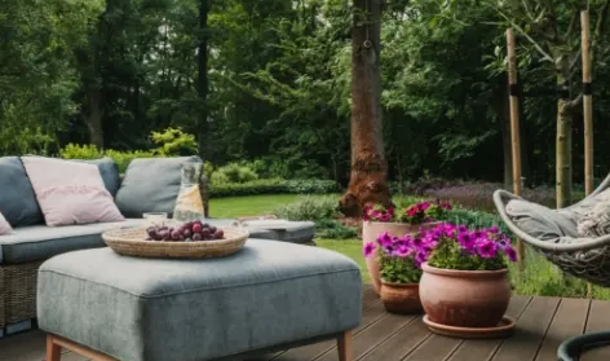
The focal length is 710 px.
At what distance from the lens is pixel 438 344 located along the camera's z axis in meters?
3.06

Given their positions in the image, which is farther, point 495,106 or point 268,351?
point 495,106

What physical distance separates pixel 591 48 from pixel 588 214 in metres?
1.36

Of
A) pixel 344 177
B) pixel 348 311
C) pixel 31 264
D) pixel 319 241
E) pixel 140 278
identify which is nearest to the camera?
pixel 140 278

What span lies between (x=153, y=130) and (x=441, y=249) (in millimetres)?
15491

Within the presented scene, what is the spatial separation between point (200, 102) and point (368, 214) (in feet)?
42.3

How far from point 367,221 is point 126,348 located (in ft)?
7.46

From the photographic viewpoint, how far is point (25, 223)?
376 cm

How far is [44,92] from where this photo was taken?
1202 cm

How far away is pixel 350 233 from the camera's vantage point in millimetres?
7169

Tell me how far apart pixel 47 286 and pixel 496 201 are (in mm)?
1903

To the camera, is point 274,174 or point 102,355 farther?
point 274,174

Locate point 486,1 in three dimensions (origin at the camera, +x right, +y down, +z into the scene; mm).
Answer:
(1171, -1155, 4678)

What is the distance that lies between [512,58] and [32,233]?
290 cm

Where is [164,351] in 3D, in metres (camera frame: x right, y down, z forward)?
(-0.41, 0.50, 2.05)

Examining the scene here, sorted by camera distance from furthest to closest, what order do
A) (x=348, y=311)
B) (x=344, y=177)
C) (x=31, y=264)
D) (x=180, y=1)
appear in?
1. (x=180, y=1)
2. (x=344, y=177)
3. (x=31, y=264)
4. (x=348, y=311)

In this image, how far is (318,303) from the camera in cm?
246

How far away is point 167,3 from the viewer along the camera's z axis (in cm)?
1778

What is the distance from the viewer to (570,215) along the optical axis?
10.5 ft

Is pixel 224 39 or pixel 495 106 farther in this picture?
pixel 224 39

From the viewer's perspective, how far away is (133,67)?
17886 millimetres

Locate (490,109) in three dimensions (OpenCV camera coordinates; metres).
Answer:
(3.05, -1.17, 11.90)

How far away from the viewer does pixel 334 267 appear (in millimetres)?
2526
